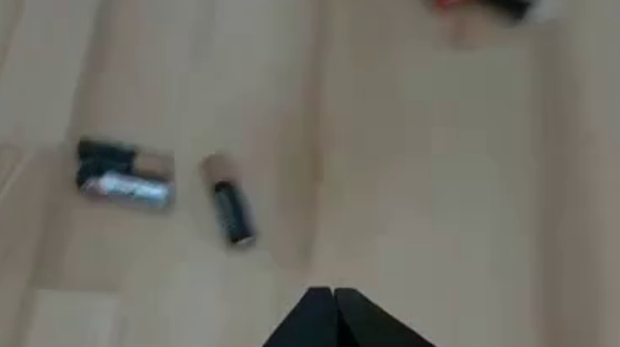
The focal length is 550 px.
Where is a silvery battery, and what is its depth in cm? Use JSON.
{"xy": [151, 192], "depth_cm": 27.7}
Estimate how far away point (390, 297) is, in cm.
26.8
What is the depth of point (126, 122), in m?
0.30
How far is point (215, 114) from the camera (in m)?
0.30
